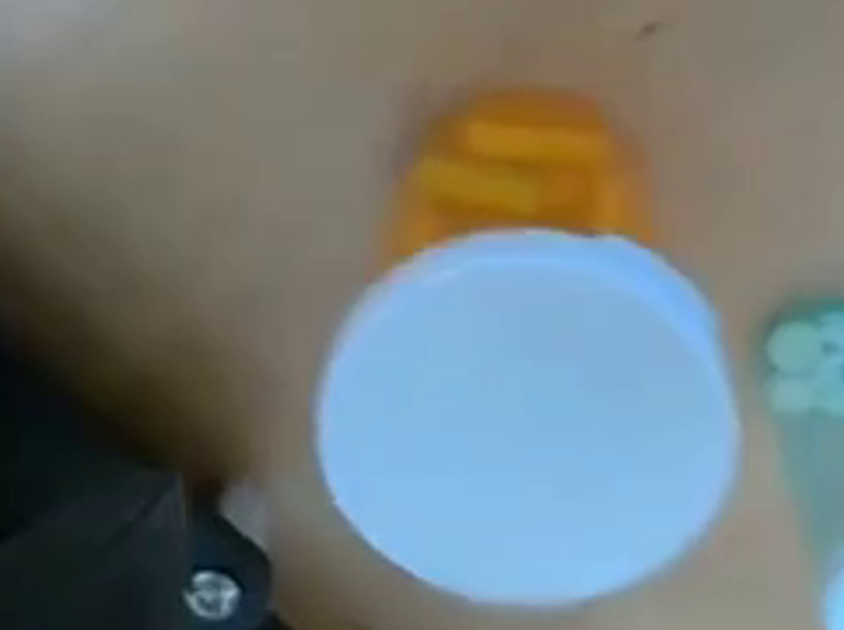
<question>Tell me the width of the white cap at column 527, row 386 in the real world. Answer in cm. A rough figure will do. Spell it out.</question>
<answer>five centimetres</answer>
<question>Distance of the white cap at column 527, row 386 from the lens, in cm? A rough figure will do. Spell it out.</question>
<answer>twelve centimetres</answer>
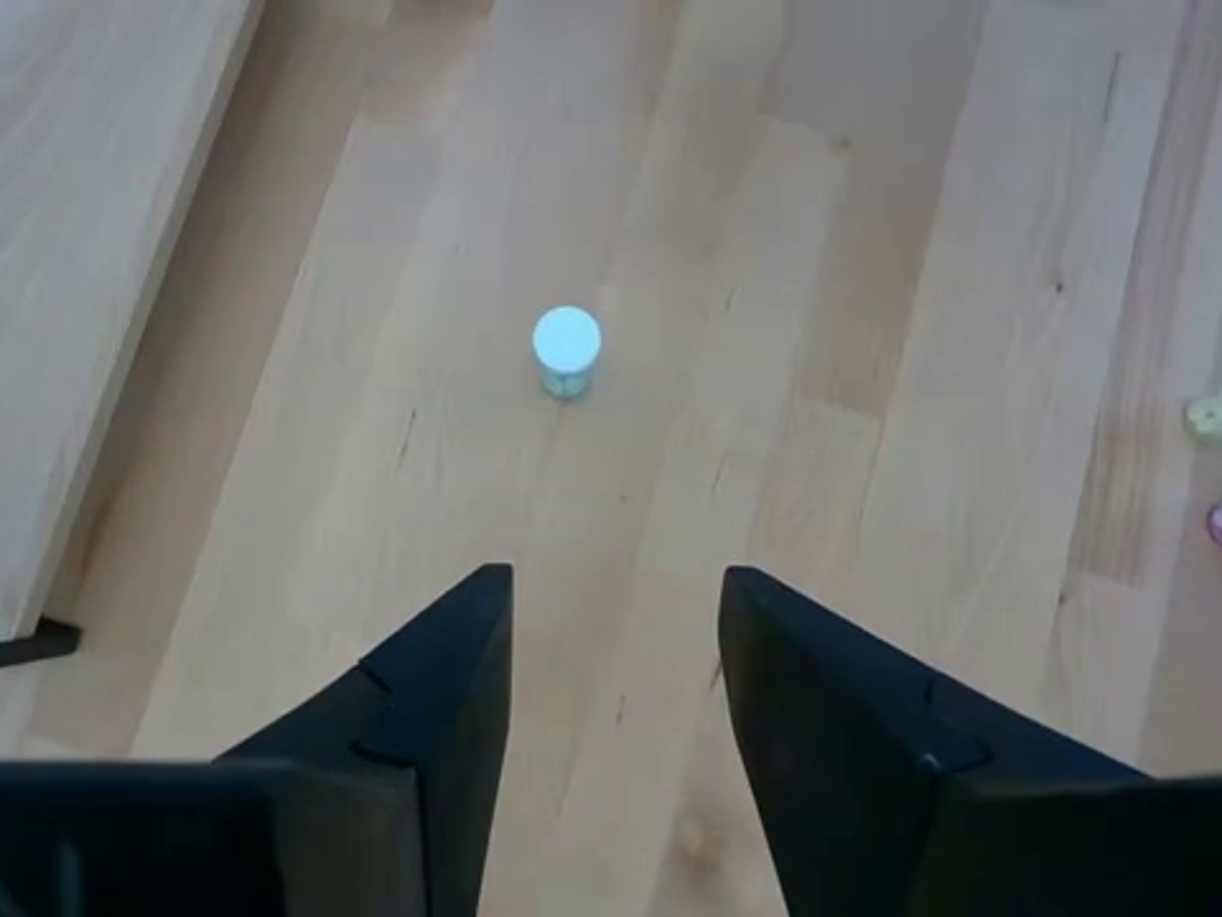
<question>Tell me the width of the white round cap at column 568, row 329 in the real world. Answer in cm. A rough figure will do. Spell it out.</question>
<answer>three centimetres</answer>
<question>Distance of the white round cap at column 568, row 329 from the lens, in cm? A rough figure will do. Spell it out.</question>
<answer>thirty-two centimetres</answer>
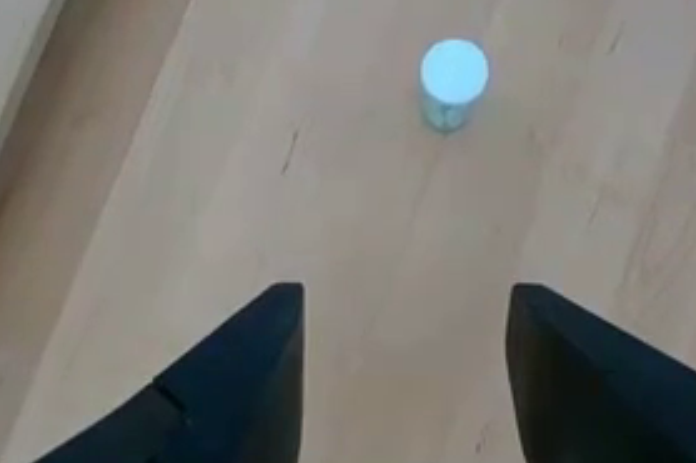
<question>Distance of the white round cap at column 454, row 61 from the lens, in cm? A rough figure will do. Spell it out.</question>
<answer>thirty-two centimetres</answer>
